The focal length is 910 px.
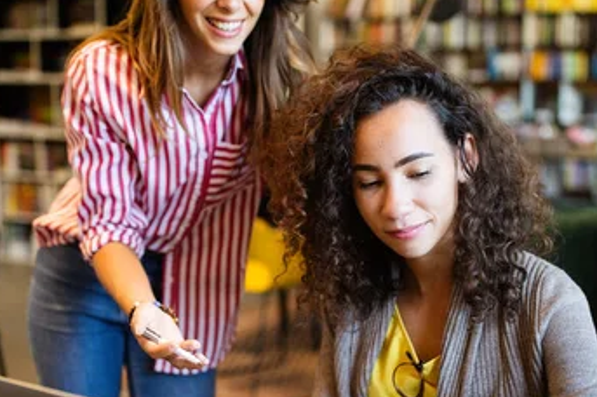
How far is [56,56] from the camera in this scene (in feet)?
23.8

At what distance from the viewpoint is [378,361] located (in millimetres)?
1365

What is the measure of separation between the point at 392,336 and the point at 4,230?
22.5 ft

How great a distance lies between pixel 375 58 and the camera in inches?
53.6

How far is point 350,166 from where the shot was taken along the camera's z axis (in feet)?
4.38

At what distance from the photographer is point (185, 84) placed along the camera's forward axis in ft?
5.54

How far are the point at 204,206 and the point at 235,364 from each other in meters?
2.75

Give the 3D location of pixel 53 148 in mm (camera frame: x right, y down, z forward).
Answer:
(-1988, -401, 7381)

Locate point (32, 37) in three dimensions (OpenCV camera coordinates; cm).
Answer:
(-212, -128, 728)

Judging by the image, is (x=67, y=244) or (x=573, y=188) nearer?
(x=67, y=244)

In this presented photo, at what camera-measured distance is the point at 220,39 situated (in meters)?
1.56

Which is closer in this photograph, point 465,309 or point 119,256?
point 465,309

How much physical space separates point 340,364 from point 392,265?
0.18 meters

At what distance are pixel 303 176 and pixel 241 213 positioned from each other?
48 cm

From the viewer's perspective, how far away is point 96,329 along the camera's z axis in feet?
5.73

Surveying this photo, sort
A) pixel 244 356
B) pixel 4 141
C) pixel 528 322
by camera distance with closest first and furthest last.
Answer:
1. pixel 528 322
2. pixel 244 356
3. pixel 4 141

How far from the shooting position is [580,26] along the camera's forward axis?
28.6 feet

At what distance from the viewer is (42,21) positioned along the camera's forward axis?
7267mm

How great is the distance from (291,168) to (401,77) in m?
0.23

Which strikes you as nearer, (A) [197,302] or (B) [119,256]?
(B) [119,256]

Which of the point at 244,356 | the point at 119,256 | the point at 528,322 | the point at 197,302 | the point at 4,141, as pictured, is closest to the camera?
the point at 528,322

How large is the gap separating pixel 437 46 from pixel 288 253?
8246 millimetres

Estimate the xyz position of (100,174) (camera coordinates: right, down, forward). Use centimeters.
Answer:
(-36, -4, 163)
